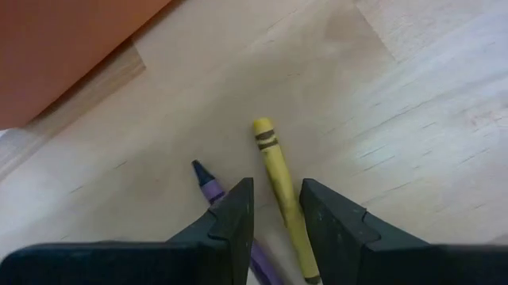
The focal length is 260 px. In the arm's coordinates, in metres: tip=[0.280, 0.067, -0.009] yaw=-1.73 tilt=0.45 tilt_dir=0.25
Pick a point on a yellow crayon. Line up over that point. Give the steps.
Yellow crayon: pixel (280, 176)
Spot straight below the gripper: (280, 189)
Error right in the picture ≈ 0.001 m
Error up in the picture ≈ 0.006 m
Picture right, in the arm's axes = (cos(yaw), sin(yaw)) = (cos(-1.73), sin(-1.73)) = (-0.159, -0.987)
Picture up, in the arm's axes = (-sin(yaw), cos(yaw)) = (0.987, -0.159)
Move = error right * picture right + error up * picture up = 0.001 * (-0.159, -0.987) + 0.006 * (0.987, -0.159) = (0.006, -0.002) m
Target = tip + move = (0.280, 0.067) + (0.006, -0.002) = (0.286, 0.065) m
Length of the move = sqrt(0.006^2 + (-0.002)^2) = 0.006 m
Lined up before moving (within 0.02 m)? 0.006 < 0.02, so yes
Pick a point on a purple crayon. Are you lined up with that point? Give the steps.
Purple crayon: pixel (213, 190)
Spot straight below the gripper: (280, 189)
Error right in the picture ≈ -0.030 m
Error up in the picture ≈ -0.001 m
Picture right, in the arm's axes = (cos(yaw), sin(yaw)) = (cos(-1.73), sin(-1.73)) = (-0.159, -0.987)
Picture up, in the arm's axes = (-sin(yaw), cos(yaw)) = (0.987, -0.159)
Move = error right * picture right + error up * picture up = -0.030 * (-0.159, -0.987) + (-0.001) * (0.987, -0.159) = (0.004, 0.030) m
Target = tip + move = (0.280, 0.067) + (0.004, 0.030) = (0.284, 0.097) m
Length of the move = sqrt(0.004^2 + 0.030^2) = 0.030 m
Lined up (within 0.02 m)? 0.030 >= 0.02, so no
